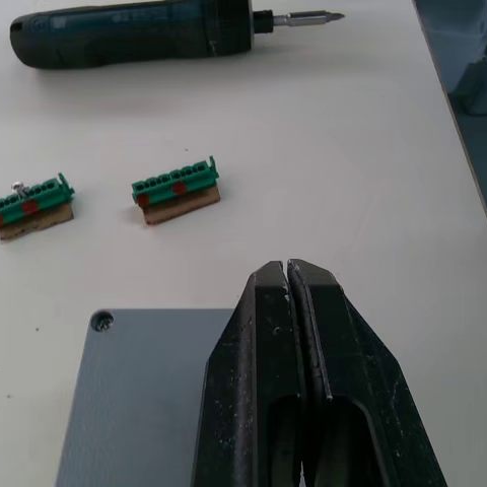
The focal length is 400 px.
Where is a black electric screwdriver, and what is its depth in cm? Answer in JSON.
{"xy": [85, 36], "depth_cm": 26.4}
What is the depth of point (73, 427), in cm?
11.9
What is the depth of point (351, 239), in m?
0.21
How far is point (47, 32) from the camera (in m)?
0.26
